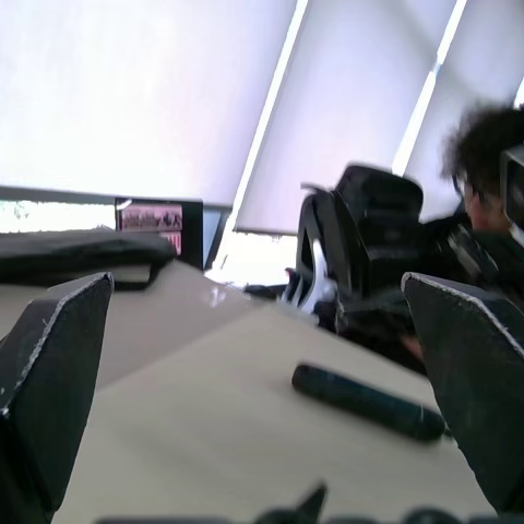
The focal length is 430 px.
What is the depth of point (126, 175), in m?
1.022
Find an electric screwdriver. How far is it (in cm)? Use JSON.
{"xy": [368, 401], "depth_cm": 47.0}
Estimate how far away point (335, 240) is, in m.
0.230
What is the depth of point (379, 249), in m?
0.236
